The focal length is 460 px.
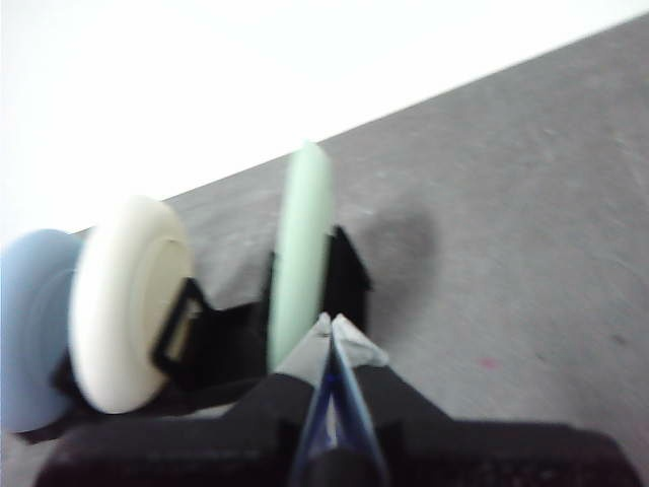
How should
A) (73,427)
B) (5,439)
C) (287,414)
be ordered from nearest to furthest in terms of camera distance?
1. (287,414)
2. (73,427)
3. (5,439)

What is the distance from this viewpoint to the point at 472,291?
0.403 meters

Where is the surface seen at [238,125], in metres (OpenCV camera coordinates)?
(-0.166, -0.207, 0.809)

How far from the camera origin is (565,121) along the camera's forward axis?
54.0 cm

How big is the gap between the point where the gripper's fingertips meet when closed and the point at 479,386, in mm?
239

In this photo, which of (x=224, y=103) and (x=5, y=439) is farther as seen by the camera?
(x=224, y=103)

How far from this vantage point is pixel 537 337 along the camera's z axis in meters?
0.342

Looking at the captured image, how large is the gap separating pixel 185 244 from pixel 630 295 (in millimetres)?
392

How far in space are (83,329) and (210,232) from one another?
1.275 ft

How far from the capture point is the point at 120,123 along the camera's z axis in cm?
81.8

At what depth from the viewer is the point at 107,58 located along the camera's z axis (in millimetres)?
746

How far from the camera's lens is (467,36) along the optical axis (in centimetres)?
69.1

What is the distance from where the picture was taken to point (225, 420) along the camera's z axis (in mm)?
58

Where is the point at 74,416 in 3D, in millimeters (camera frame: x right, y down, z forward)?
(-260, 176, 463)

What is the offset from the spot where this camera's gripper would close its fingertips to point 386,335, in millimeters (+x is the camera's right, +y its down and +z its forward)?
(48, 57, 272)

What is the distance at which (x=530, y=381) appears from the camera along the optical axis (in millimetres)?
319

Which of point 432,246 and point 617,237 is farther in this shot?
point 432,246

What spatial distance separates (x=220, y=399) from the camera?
1.384ft

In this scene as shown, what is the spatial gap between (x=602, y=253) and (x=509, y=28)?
1.474ft

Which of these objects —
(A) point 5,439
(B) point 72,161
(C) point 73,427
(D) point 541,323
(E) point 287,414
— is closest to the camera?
(E) point 287,414

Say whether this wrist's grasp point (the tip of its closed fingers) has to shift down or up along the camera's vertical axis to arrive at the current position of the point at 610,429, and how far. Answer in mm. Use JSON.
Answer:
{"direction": "down", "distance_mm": 87}

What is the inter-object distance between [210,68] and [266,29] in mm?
114

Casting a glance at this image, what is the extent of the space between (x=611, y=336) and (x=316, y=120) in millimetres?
592

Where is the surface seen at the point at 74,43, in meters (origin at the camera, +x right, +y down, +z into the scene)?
(-0.413, -0.319, 0.733)

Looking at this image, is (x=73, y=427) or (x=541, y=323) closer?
(x=541, y=323)

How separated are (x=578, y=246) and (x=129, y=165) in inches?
30.83

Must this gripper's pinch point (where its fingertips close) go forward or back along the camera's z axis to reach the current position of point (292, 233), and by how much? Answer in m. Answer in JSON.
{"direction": "forward", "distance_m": 0.159}
